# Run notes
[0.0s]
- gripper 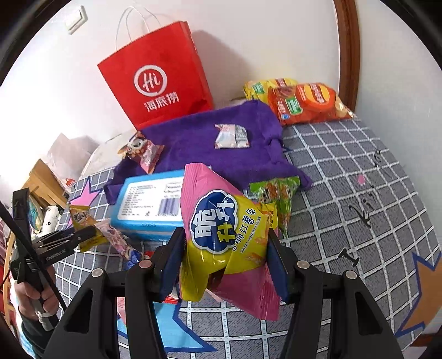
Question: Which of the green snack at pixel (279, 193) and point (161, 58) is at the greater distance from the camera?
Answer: point (161, 58)

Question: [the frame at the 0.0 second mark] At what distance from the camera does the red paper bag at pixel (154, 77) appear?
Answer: 30.3 centimeters

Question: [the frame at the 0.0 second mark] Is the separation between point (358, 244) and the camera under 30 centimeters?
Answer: yep

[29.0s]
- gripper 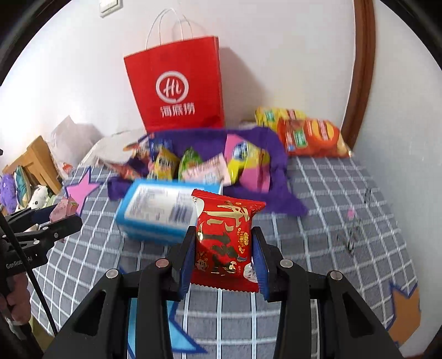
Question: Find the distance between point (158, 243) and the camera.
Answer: 23.6 centimeters

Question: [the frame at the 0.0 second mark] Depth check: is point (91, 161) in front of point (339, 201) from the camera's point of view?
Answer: nope

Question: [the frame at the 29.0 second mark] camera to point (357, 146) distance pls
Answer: 48.2 centimeters

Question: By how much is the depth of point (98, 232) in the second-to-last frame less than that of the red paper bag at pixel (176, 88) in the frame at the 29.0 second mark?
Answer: 13.1 centimeters

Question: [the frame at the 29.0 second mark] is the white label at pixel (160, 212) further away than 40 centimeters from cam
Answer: nope

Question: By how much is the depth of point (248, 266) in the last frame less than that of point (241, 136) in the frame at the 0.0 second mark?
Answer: 21.0 centimeters

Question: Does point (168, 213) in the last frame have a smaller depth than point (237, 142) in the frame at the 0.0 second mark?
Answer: yep

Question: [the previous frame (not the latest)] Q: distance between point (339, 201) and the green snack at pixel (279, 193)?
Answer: 10.5 centimeters

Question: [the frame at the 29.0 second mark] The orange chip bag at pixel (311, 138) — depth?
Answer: 34.8 centimeters

